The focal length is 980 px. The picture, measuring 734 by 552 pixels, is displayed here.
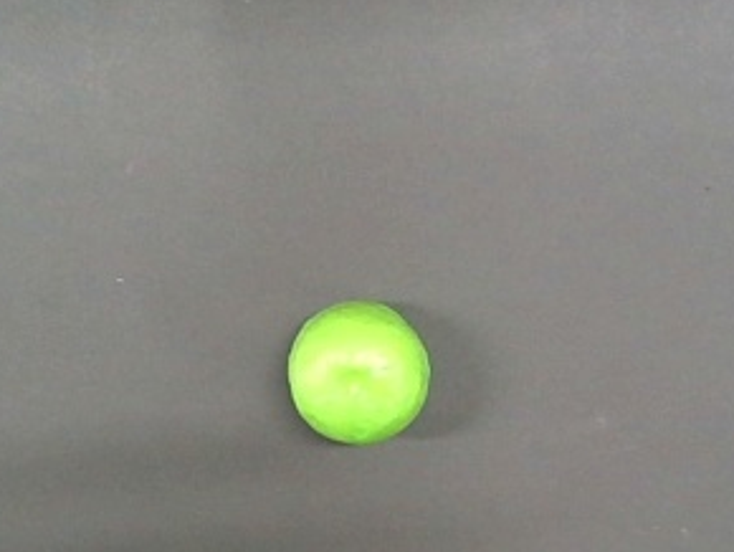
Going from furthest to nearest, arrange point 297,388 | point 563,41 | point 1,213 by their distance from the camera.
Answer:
point 1,213 > point 563,41 > point 297,388

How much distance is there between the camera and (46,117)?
0.574 meters

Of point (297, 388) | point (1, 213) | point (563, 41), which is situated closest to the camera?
point (297, 388)

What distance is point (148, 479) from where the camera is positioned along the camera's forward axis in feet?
1.962

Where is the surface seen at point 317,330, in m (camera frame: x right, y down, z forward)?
(-0.025, 0.029, 0.513)

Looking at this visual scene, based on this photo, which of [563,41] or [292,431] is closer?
[563,41]

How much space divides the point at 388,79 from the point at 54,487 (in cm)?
31.6

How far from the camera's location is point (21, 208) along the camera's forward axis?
1.909ft

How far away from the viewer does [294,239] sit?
57.1cm

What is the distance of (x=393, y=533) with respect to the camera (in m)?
0.590

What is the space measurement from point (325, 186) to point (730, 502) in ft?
1.006

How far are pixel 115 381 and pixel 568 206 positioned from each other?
0.285 m

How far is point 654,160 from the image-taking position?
54.9 centimetres

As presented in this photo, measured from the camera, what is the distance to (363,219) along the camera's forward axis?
0.567m

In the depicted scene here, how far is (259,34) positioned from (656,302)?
27.1 cm

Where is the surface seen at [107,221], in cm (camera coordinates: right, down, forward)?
(-14.8, -3.0, 57.9)

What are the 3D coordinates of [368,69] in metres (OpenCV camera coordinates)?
(0.002, -0.114, 0.556)

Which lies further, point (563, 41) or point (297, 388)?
point (563, 41)

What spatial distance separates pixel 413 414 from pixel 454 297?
7.8 centimetres

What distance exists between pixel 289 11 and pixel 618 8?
0.592 ft

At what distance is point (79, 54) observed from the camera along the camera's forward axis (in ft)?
1.862

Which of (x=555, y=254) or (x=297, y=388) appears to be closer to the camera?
(x=297, y=388)

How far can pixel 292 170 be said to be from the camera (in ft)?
1.859
